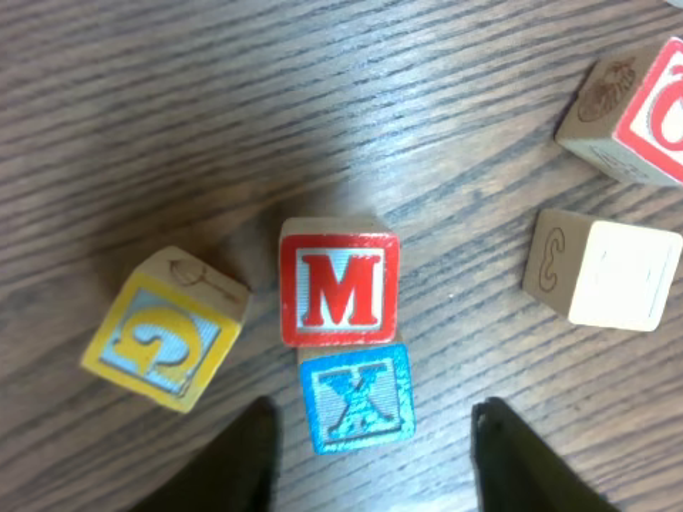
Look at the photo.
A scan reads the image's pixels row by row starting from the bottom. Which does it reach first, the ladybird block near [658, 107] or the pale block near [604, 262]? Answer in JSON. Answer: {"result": "the pale block"}
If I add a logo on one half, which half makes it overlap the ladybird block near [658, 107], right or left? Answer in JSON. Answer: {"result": "right"}
